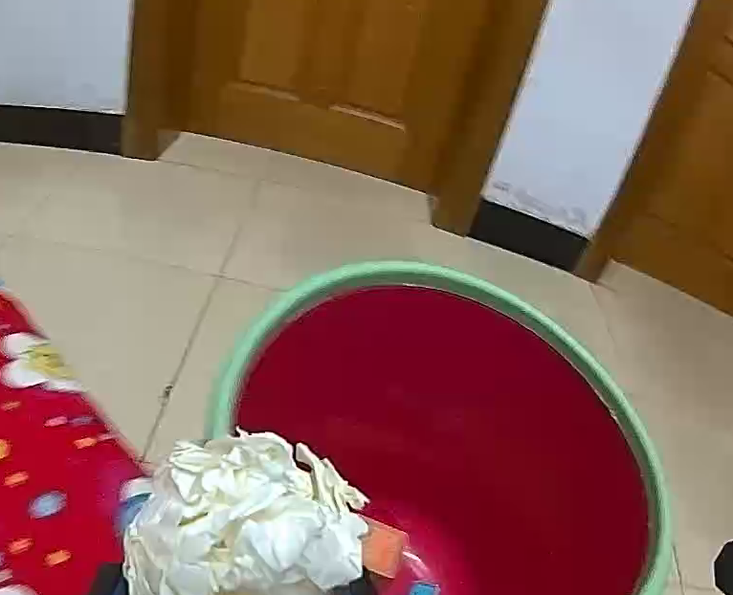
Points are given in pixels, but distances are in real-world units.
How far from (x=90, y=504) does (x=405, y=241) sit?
1.411 m

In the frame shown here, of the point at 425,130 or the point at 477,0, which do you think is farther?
the point at 425,130

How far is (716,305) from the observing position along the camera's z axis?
1.936 m

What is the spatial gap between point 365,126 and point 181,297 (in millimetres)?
864

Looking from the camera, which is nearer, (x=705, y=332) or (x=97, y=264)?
(x=97, y=264)

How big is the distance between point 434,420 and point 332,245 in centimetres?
104.6

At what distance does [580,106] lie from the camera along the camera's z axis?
1424 millimetres

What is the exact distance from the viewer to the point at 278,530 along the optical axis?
9.1cm

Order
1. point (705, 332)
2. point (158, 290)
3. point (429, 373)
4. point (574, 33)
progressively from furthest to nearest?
point (705, 332) → point (574, 33) → point (158, 290) → point (429, 373)

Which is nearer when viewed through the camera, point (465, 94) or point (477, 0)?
point (477, 0)

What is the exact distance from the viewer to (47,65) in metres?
1.399

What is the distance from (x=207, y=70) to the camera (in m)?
1.638

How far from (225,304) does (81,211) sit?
0.480 m

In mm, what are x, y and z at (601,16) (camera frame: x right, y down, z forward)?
(608, -720, 1275)

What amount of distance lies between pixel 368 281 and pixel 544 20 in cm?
126.2

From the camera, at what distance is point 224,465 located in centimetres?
9.9

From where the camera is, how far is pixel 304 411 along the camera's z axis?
0.372 meters

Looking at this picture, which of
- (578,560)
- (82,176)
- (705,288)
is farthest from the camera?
(705,288)

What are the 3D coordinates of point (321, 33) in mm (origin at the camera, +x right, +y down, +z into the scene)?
(-93, -762, 1574)

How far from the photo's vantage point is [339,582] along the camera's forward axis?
0.313 feet

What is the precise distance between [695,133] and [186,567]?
195.1 cm

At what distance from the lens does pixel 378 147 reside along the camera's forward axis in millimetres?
1759

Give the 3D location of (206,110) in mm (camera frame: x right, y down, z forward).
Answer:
(-459, -590, 1706)
